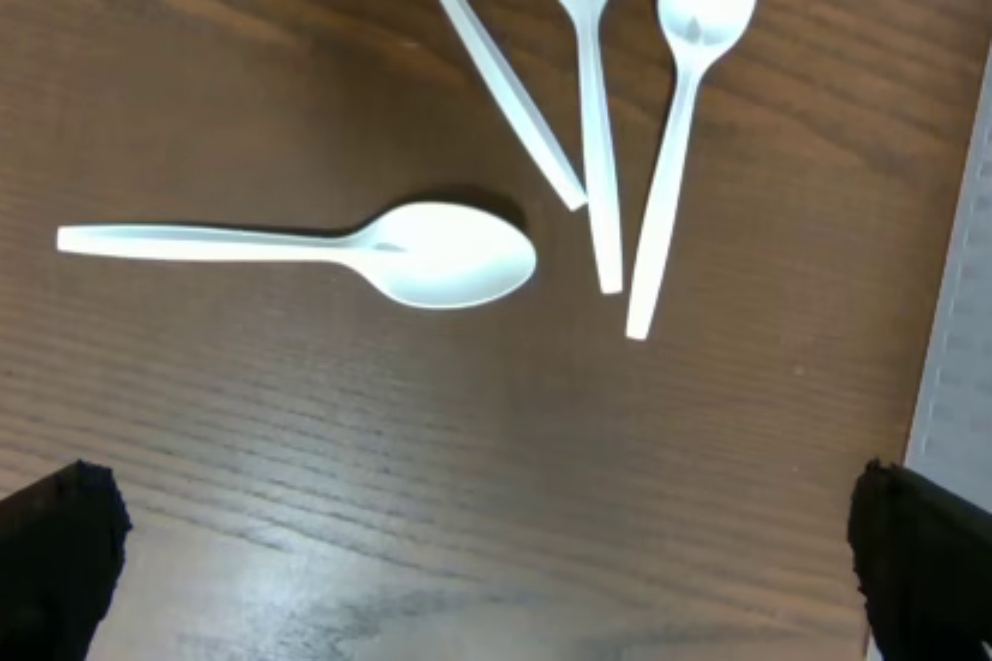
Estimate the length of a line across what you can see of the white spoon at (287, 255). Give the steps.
True size ~ 15.4 cm
Edge pixels: (102, 255), (534, 255)
Size in pixels = 534 - 102 = 432 px
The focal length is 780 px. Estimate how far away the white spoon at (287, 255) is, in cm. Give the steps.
Distance = focal length * true size / size in pixels = 780 * 15.4 / 432 = 27.8 cm
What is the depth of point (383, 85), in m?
0.288
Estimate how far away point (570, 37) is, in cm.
29.6
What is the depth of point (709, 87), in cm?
30.1
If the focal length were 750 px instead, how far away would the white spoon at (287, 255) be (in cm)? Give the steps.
Distance = focal length * true size / size in pixels = 750 * 15.4 / 432 = 26.7 cm
